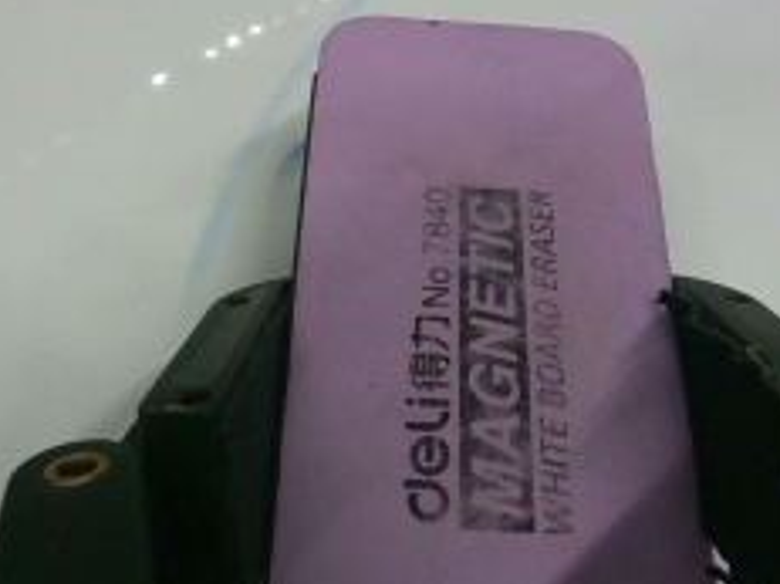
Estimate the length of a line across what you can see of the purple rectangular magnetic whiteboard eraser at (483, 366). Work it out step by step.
Physical size ≈ 4.5 cm
Edges: (292, 366), (677, 366)
Size in the image = 677 - 292 = 385 px
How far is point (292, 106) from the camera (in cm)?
14.4
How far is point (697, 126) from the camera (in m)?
0.147
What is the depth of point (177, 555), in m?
0.069
